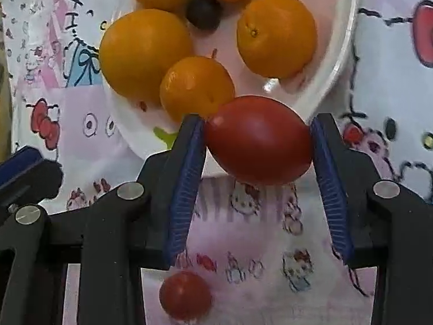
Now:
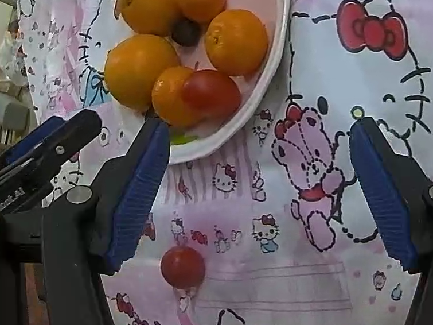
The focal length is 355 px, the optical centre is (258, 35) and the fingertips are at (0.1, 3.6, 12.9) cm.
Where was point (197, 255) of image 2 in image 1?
[202, 282]
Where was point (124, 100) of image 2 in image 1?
[119, 86]
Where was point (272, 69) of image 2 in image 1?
[332, 77]
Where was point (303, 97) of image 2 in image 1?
[367, 117]
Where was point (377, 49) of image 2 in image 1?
out of view
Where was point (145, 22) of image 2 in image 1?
out of view
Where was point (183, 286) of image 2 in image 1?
[182, 314]
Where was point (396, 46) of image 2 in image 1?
out of view
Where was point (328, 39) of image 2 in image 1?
[400, 47]
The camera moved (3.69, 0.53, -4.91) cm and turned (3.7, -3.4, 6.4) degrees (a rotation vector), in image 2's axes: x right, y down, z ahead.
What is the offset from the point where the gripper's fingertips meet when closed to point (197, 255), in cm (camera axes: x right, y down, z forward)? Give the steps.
Same point in image 1: (202, 282)
Lens distortion: too large to triangulate
Estimated depth ≈ 20.9 cm
Right of the camera ≈ -4.2 cm
Down from the camera ≈ 15.3 cm
Offset = (right, down, depth) - fingertips = (-4.2, 15.3, 20.9) - (0.1, 3.6, 12.9) = (-4.3, 11.7, 8.0) cm
Would the fingertips close on that exact spot? no
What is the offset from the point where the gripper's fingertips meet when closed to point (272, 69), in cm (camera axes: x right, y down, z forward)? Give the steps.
Same point in image 1: (332, 77)
Lens distortion: small
With the camera's turn undone = (332, 77) rotated by (-3.7, 3.4, -6.4) degrees = (361, 91)
Disparity in x = 361 - 272 = 89 px
Pixels from centre = 361 - 258 = 103 px
Depth = (focal length × move right - pixels from centre × move ahead) / disparity = (355 × 3.69 - 103 × (-4.91)) / 89 = (1309.95 - (-505.73)) / 89 = 1815.68 / 89 = 20.4 cm
Right of the camera = (x - centre x) × depth / focal length = (272 - 258) × 20.4 / 355 = 0.8 cm
Down from the camera = (y - centre y) × depth / focal length = (69 - 35) × 20.4 / 355 = 2.0 cm
Offset = (right, down, depth) - fingertips = (0.8, 2.0, 20.4) - (0.1, 3.6, 12.9) = (0.7, -1.6, 7.5) cm
Would the fingertips close on that exact spot? no
